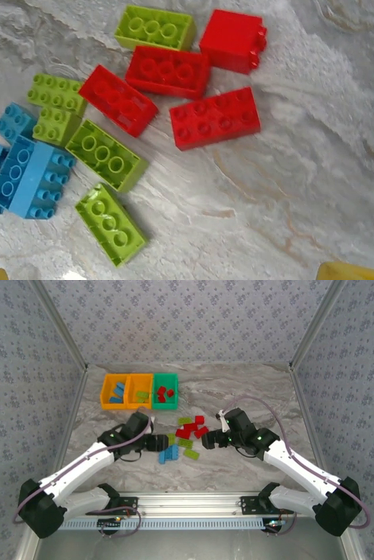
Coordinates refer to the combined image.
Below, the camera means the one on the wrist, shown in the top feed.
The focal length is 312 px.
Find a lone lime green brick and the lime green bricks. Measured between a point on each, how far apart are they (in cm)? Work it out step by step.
Lone lime green brick: pixel (109, 224), depth ≈ 25.4 cm
Lime green bricks: pixel (104, 154), depth ≈ 26.1 cm
Gap across the image ≈ 5.8 cm
Depth gap = 26.1 - 25.4 = 0.7 cm
Total distance = √(gap across the image² + depth gap²) = √(5.8² + 0.7²) = 5.8 cm
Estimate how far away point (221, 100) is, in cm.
23.1
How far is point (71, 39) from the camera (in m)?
0.314
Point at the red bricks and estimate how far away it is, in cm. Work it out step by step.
Pixel: (166, 70)
Opposite edges: (128, 67), (209, 77)
Apparent size = √((209 - 128)² + (77 - 67)²) = 82 px
Real size ≈ 6.7 cm
Distance = focal length × real size / apparent size = 312 × 6.7 / 82 = 25.5 cm
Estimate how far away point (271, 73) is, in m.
0.244
